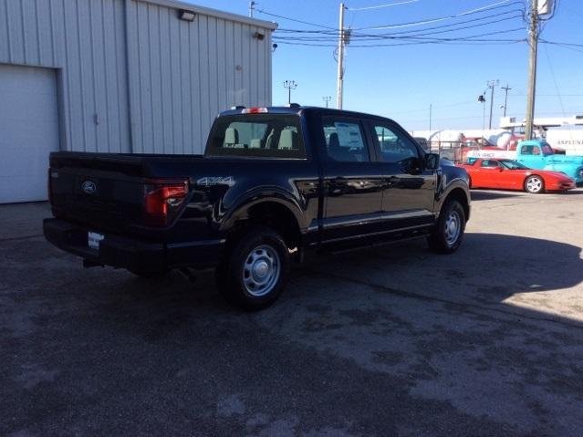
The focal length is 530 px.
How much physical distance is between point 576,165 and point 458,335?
64.8ft

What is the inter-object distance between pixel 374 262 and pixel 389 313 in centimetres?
216

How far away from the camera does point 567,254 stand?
25.6 ft

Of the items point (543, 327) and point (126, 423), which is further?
point (543, 327)

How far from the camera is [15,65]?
35.5ft

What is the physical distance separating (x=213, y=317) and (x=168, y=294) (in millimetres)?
908

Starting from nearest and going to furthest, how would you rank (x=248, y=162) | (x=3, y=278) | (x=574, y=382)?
(x=574, y=382), (x=248, y=162), (x=3, y=278)

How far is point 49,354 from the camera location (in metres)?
3.90

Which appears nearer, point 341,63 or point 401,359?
point 401,359

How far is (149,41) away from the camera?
492 inches

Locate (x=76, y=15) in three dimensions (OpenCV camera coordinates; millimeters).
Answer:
(-4546, -4276, 11277)

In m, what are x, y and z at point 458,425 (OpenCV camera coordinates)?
(0.94, 1.17, 3.02)

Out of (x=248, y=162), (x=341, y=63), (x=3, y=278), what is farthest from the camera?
(x=341, y=63)

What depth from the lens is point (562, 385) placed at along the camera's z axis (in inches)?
140

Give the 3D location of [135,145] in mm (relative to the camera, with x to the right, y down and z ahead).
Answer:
(-3663, -1714, 12544)

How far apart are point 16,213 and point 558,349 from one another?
31.4 ft

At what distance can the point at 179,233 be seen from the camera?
411cm

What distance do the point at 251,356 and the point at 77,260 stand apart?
3756 millimetres

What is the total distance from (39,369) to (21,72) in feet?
30.1

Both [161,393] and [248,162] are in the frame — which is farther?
[248,162]

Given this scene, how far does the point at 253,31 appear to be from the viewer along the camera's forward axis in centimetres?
1469

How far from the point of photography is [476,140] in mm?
45576

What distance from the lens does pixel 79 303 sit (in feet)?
16.8
